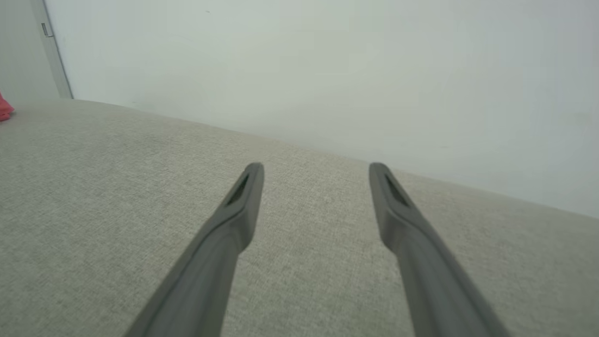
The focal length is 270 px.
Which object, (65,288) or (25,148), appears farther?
(25,148)

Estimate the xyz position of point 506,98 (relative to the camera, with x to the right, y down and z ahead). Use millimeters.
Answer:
(312, -106, 370)

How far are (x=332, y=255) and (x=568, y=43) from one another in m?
0.43

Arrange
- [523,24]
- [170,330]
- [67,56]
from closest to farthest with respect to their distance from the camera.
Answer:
[170,330]
[523,24]
[67,56]

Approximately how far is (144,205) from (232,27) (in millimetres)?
422

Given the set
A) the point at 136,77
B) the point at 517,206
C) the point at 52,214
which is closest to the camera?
the point at 52,214

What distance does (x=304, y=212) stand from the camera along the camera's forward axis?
8.42 inches

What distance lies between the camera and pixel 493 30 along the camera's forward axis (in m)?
0.34

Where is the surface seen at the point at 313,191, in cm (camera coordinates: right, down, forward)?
(1.3, 2.0, 24.5)

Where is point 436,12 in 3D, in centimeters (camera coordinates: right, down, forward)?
(20.1, -22.9, 36.1)

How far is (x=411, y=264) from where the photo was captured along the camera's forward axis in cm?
6.8

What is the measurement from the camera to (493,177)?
427 mm

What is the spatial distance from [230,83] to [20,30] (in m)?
0.61

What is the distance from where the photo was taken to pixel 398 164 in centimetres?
48.5

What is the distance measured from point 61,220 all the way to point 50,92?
0.83m

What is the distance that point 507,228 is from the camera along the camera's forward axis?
214mm

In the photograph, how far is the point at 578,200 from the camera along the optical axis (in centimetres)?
38.6

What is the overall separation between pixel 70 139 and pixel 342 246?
33.8cm

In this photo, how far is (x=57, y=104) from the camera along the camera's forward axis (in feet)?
1.52

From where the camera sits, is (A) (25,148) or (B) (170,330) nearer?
(B) (170,330)

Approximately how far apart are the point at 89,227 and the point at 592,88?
0.59 m

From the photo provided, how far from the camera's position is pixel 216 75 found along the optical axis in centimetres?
56.6
